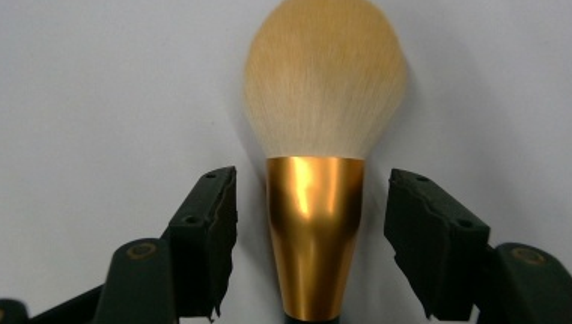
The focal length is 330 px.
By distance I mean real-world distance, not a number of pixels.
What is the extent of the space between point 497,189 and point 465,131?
21mm

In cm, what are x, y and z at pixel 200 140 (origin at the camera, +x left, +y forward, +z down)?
(3.0, 11.6, -0.7)

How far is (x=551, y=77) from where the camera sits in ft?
0.367

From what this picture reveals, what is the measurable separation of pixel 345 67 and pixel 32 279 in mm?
127

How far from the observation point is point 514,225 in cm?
10.6

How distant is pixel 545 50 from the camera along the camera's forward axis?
11.3 cm

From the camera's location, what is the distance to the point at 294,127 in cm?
8.5

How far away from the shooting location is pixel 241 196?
0.113 metres

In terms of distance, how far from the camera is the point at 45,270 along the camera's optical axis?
0.113 metres

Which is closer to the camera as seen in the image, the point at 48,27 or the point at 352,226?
the point at 352,226

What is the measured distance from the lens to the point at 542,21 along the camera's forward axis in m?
0.114

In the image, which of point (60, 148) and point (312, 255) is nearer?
point (312, 255)

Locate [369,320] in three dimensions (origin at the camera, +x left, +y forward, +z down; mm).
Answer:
(-27, 105, 51)

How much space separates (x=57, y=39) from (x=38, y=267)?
8.5 cm

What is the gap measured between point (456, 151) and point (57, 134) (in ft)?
0.467

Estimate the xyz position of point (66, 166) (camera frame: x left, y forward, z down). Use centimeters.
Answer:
(8.0, 11.7, 0.2)

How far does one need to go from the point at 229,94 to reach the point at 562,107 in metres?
0.113

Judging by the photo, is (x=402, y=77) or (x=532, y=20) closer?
(x=402, y=77)

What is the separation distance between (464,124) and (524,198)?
0.100 ft

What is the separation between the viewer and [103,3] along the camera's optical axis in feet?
0.410

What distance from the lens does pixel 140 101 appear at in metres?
0.119
